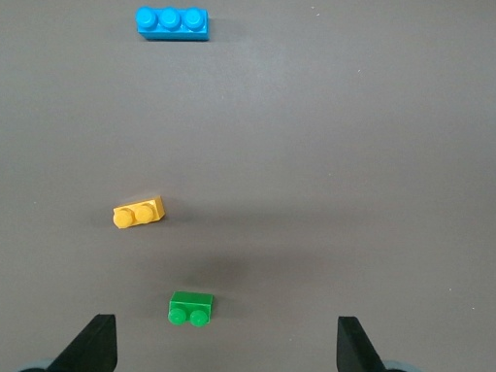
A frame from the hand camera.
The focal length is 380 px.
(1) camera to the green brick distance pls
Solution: ~56.4 cm
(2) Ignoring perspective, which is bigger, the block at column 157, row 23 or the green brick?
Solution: The block
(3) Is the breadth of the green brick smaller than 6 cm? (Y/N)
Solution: Y
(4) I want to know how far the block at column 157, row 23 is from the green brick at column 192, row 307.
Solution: ~40.9 cm
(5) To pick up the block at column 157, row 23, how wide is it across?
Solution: ~4.2 cm
